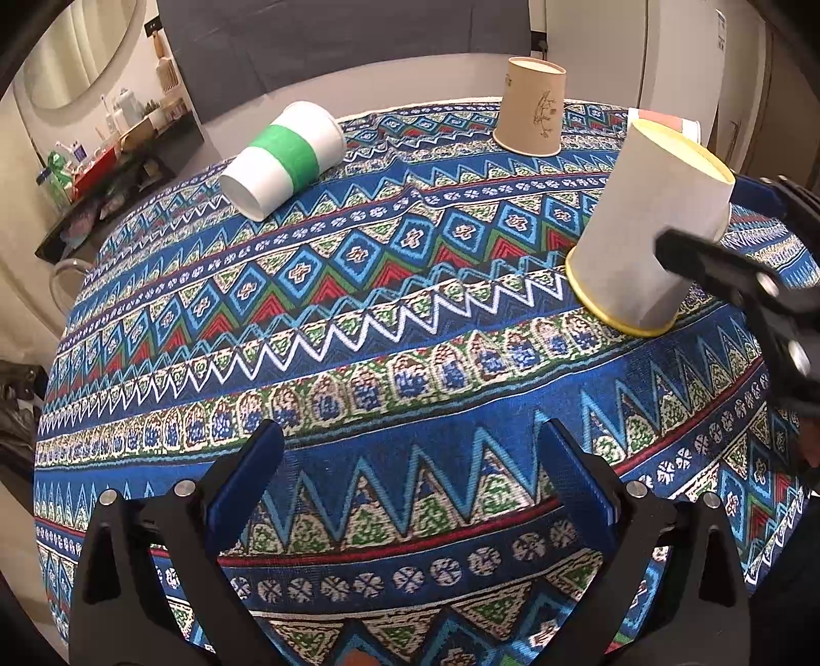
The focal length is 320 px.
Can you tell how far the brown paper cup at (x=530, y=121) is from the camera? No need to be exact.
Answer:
0.21 m.
